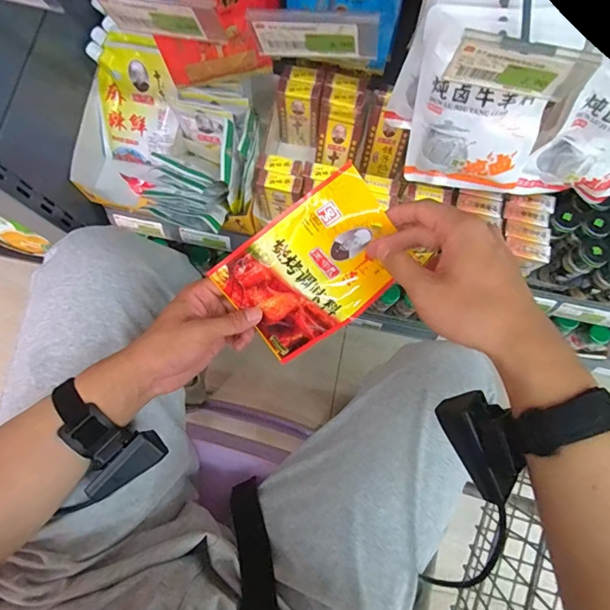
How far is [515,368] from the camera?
0.264 m

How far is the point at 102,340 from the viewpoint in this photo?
42.1cm

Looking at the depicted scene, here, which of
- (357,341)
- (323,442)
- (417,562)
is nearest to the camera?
(417,562)

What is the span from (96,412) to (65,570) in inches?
5.71

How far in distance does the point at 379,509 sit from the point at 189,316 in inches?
10.22

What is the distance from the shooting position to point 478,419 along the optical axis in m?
0.282

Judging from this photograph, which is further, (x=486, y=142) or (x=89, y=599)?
(x=486, y=142)

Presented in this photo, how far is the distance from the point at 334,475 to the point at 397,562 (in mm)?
97

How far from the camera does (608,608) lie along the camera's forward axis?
0.220 m

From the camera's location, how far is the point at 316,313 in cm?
39.3

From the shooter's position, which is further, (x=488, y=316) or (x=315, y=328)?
(x=315, y=328)

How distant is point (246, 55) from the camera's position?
506 millimetres

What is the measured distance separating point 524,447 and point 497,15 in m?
0.350

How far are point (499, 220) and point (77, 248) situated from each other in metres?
0.511

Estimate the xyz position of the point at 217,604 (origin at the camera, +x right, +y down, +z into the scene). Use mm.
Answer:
(-77, 266, 373)

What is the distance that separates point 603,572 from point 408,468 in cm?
20.7

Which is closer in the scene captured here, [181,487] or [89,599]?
[89,599]

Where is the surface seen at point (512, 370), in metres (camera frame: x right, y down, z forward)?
(0.130, 0.041, 0.265)

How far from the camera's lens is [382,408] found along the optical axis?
18.38 inches

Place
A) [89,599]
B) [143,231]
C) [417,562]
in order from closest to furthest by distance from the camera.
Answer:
[89,599], [417,562], [143,231]

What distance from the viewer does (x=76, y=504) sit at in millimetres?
386

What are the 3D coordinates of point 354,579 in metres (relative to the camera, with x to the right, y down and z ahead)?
(0.045, 0.250, 0.384)

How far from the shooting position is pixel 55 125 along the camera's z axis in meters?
0.591
